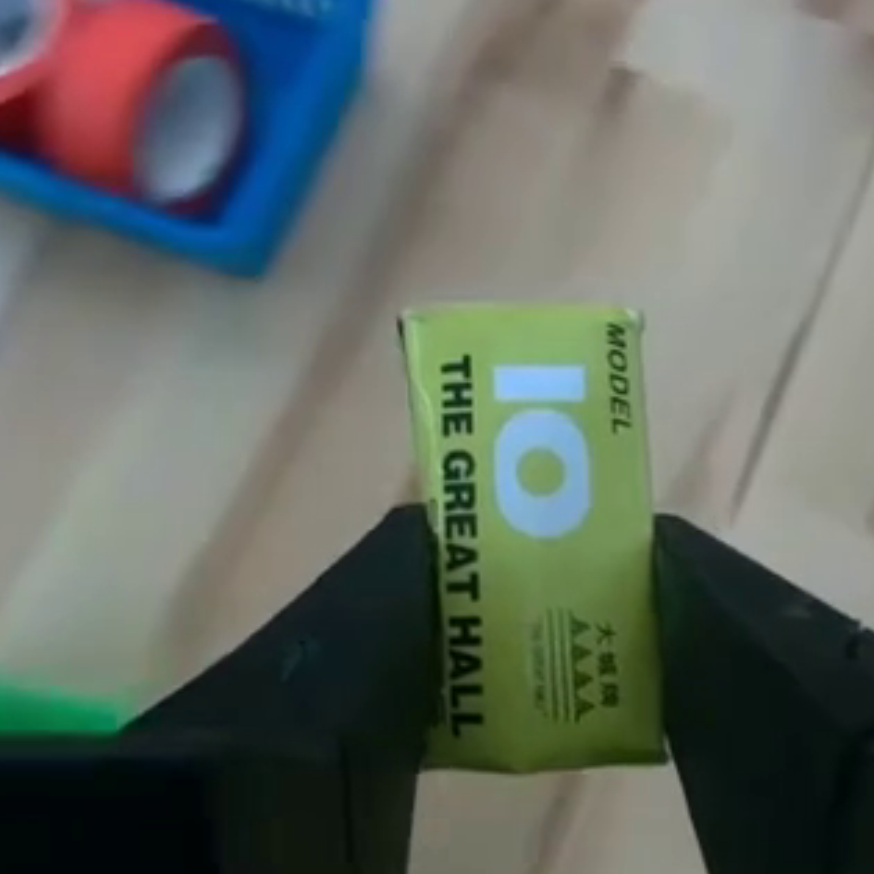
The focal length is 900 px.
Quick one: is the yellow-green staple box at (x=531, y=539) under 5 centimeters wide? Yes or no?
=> Yes.
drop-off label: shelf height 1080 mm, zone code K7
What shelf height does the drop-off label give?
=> The label gives a shelf height of 1080 mm.
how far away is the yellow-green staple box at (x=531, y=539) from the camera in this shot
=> About 9.8 centimeters.
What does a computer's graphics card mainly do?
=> A graphics card mainly renders images and video for display on a screen.
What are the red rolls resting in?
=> The red rolls are in a blue tray.
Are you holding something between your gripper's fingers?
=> Yes, there is a small box between my gripper's fingers.
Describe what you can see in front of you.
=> My dark gripper fingers are holding a small yellow-green box printed with the words "THE GREAT HALL" and the number 10. Behind it is a light wood-grain surface, with a blue container of red rolls at the upper left. Part of a bright green object shows at the lower left.
